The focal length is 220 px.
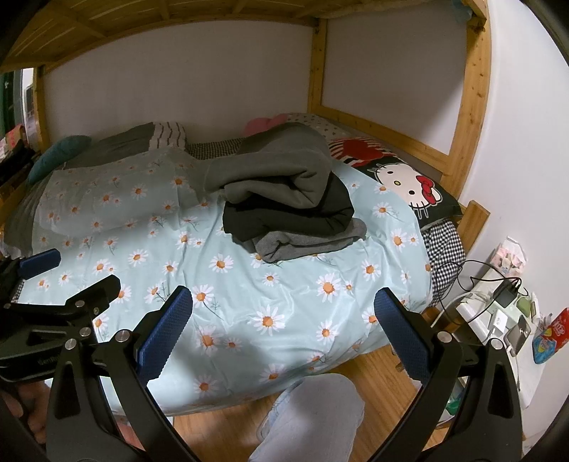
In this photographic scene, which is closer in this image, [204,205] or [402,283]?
[402,283]

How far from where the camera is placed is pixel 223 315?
0.435m

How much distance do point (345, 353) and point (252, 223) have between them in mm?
407

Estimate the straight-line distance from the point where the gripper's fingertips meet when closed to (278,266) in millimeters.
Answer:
408

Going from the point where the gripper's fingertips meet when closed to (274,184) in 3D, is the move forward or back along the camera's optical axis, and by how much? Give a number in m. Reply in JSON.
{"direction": "forward", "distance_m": 0.327}

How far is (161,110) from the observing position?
106.4 centimetres

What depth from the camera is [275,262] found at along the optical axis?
1.780 feet

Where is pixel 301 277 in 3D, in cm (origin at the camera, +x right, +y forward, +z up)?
(4.3, 51.0, -11.3)

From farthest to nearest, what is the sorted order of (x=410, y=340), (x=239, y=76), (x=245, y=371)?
(x=239, y=76) → (x=245, y=371) → (x=410, y=340)

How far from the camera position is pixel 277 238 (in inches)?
20.11

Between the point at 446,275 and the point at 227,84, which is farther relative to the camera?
the point at 227,84

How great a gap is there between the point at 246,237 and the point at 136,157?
76.9 centimetres

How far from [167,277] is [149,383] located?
276mm

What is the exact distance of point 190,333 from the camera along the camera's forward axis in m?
0.397

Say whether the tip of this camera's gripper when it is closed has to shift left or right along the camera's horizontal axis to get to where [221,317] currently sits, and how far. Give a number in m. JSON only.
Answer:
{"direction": "left", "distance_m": 0.138}

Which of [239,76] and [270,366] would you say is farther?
[239,76]

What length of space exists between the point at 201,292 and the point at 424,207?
2.266ft

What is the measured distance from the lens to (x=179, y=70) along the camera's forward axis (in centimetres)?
95.6

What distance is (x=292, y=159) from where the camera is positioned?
435 millimetres

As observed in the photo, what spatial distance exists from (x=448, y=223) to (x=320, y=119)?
94.3 cm

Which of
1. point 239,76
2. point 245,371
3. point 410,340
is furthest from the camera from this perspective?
point 239,76

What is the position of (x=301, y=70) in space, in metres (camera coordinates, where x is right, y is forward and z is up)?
(0.121, 1.229, 1.145)

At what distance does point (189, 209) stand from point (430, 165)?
0.989 meters

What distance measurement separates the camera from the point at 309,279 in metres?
0.505

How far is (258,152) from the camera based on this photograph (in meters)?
0.477

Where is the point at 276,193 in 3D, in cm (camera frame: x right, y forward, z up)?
(-1.6, 45.5, 7.9)

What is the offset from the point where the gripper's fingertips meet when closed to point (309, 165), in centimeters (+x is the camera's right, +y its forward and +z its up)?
(5.1, 29.7, 17.0)
